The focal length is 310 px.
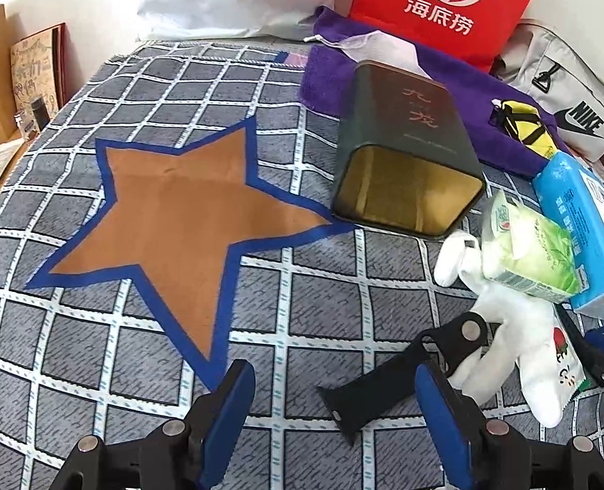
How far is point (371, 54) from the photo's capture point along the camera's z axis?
0.924 feet

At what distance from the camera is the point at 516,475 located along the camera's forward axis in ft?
0.139

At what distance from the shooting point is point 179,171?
192mm

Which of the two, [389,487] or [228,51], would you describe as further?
[228,51]

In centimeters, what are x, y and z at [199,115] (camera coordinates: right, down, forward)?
(-8.4, -10.6, 23.2)

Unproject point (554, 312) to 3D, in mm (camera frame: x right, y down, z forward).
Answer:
(180, 43, 168)

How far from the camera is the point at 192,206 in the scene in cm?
17.9

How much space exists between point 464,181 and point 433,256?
2.23 inches

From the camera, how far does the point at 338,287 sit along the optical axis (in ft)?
0.539

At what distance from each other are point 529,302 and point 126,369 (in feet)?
0.759

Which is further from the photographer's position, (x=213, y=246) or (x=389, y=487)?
(x=213, y=246)

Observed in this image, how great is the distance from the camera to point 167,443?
6.2cm

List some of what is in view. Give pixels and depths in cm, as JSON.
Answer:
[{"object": "dark open tin", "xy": [406, 156], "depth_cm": 14.6}, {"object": "purple towel", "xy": [483, 125], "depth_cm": 24.0}, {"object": "green tissue pack", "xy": [529, 252], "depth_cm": 15.0}, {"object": "blue tissue pack", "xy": [590, 233], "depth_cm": 18.1}, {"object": "white plush toy", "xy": [508, 339], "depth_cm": 14.0}, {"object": "brown star", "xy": [177, 227], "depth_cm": 16.9}]

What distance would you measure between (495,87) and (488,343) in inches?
16.32

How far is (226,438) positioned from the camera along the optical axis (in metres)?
0.075

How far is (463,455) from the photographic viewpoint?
0.056 meters

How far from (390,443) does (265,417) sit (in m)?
0.061

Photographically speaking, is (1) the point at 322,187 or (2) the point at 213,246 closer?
(2) the point at 213,246
